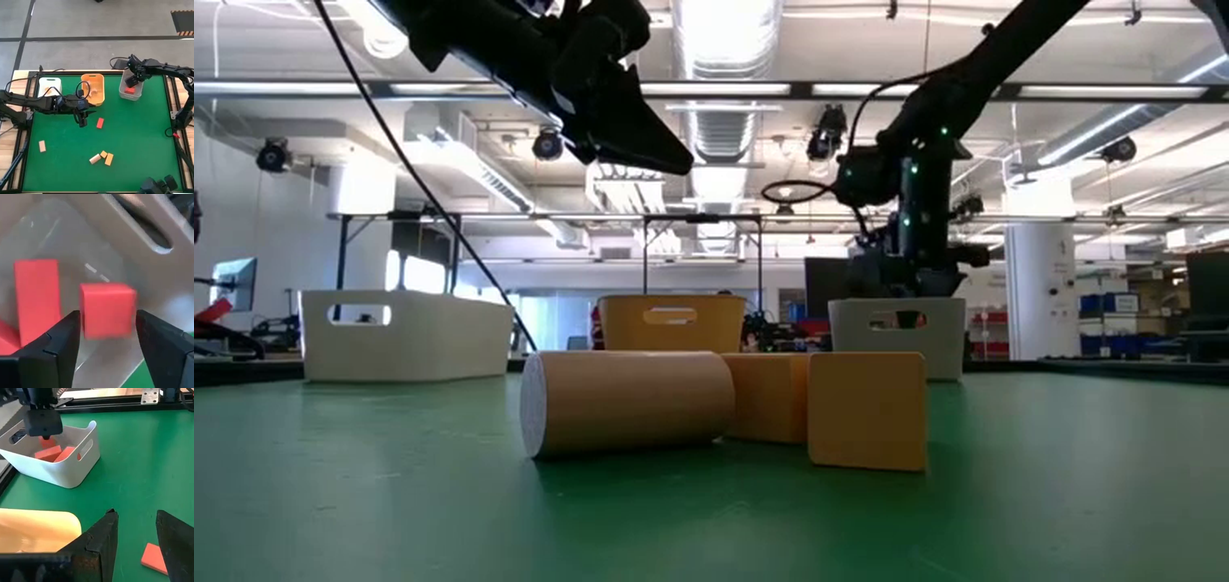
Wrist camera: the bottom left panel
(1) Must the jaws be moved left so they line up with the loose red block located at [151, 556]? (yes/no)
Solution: No.
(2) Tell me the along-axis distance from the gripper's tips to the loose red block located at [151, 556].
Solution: About 10.2 centimeters.
